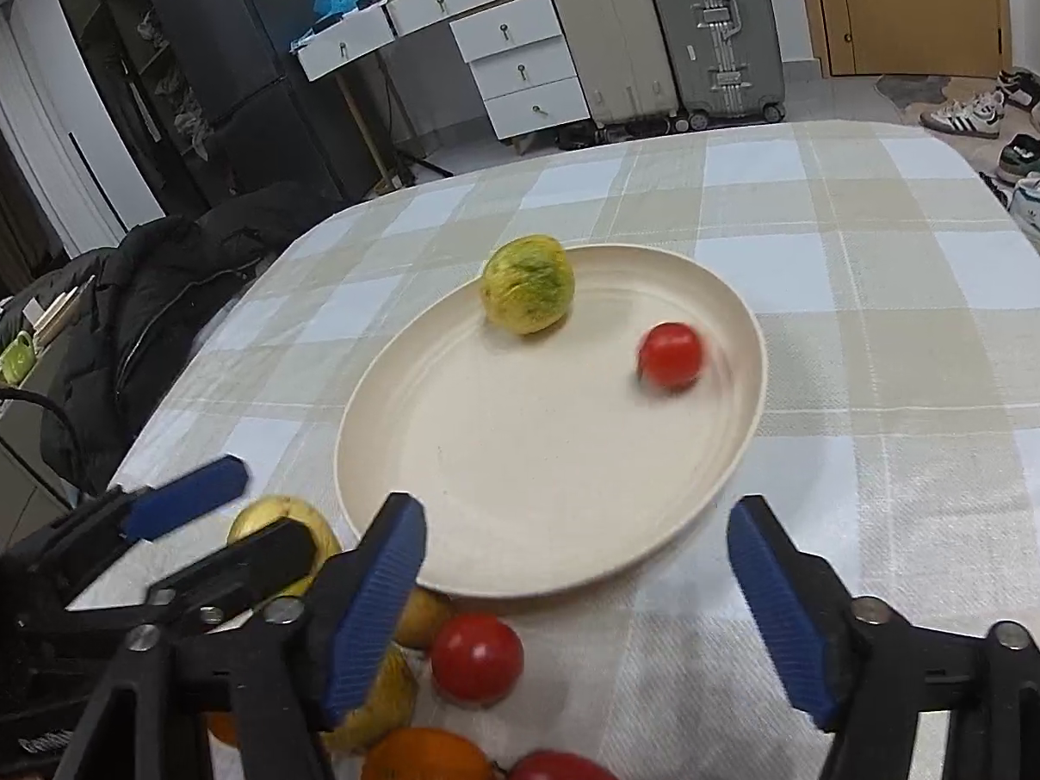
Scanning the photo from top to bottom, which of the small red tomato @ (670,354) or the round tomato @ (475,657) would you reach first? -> the small red tomato
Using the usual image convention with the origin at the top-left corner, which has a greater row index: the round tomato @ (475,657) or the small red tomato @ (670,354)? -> the round tomato
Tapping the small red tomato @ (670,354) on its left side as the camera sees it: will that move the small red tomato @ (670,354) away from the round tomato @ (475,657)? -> yes
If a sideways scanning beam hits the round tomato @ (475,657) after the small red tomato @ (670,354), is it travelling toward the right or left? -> left
